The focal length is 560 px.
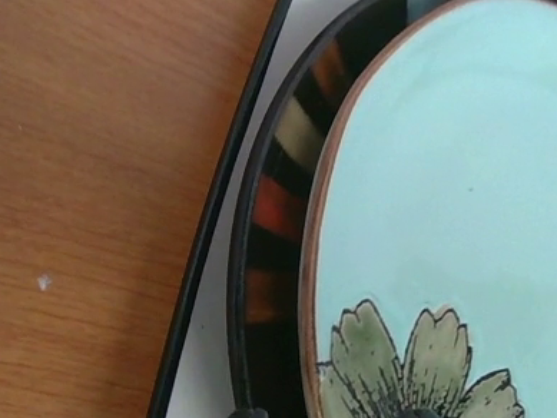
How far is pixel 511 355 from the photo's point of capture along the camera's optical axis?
0.571 feet

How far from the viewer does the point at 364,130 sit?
144mm

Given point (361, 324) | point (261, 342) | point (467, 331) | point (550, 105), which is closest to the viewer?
point (261, 342)

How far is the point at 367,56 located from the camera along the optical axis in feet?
0.492

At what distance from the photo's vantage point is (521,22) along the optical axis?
0.562 ft

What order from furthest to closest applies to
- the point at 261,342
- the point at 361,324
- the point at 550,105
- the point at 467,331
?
the point at 550,105 → the point at 467,331 → the point at 361,324 → the point at 261,342

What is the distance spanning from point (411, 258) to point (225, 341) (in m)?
0.057

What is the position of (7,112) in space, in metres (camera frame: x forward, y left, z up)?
(0.145, 0.067, 0.024)

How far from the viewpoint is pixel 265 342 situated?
0.403ft

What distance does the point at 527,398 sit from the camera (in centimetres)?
17.3

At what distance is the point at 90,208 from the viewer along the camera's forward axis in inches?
5.91

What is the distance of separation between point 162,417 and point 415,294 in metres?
0.076

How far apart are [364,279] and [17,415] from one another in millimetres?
90

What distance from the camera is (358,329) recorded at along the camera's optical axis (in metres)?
0.142

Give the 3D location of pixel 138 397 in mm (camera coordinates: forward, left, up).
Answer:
(147, 37, -49)

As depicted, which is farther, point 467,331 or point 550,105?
point 550,105

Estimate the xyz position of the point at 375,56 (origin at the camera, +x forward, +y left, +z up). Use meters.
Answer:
(0.146, -0.025, 0.040)

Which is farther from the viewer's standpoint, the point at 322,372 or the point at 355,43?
the point at 355,43

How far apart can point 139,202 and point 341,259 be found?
57 mm

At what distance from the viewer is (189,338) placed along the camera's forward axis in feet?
0.454

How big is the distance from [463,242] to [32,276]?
0.121 m

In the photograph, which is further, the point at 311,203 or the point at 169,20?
the point at 169,20

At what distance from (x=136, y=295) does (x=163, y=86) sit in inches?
2.34
